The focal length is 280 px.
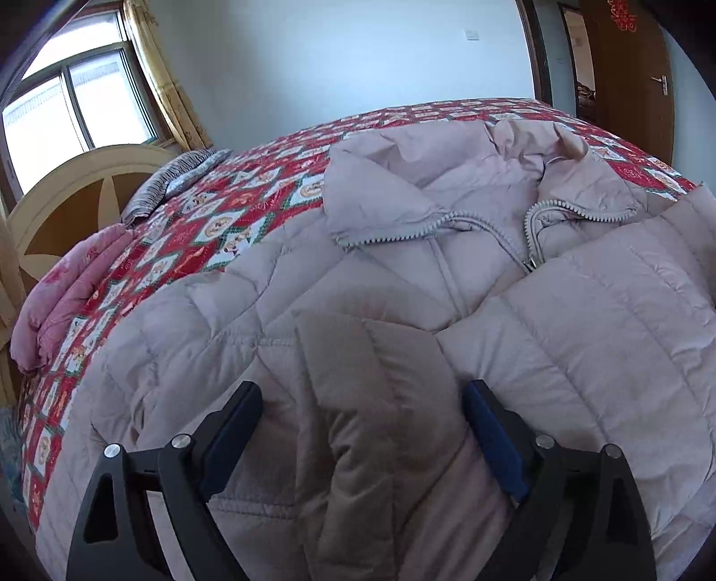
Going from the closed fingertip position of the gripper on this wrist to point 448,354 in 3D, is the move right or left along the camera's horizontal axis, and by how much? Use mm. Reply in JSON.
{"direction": "right", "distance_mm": 36}

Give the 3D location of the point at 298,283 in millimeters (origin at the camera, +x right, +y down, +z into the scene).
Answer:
(-38, -14, 162)

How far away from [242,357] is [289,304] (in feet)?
0.135

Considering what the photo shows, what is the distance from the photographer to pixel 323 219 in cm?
21.8

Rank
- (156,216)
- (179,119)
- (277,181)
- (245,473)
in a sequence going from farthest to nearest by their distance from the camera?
(179,119) > (156,216) > (277,181) > (245,473)

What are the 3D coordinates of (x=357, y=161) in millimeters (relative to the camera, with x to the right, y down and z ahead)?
(-3, -115, 194)

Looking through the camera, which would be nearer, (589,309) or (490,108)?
(589,309)

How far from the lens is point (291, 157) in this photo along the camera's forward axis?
1.925 feet

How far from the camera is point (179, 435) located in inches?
2.49

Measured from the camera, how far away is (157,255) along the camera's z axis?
0.408m

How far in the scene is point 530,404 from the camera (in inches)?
3.16

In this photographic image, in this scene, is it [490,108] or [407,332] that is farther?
[490,108]

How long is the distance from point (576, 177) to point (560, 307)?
0.152 meters

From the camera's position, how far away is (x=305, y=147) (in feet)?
2.048

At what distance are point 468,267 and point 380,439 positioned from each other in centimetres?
11.2

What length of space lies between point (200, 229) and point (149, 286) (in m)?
0.141

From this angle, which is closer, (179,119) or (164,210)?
(164,210)

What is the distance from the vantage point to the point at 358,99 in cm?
157.5

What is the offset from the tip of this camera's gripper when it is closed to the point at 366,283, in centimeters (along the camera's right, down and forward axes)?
(0.3, -4.8, 2.0)

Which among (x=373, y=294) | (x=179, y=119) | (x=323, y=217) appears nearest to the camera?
(x=373, y=294)

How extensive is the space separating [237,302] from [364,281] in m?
0.079

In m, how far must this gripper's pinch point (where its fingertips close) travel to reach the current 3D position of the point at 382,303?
0.039

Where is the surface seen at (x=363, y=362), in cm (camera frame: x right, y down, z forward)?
(0.1, 1.8, 9.1)

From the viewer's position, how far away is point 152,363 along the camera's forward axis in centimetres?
13.0

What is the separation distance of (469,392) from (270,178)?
552 millimetres

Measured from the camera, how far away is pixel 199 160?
3.545 feet

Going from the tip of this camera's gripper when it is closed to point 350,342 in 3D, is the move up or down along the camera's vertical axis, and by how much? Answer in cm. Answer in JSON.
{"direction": "up", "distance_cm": 2.3}
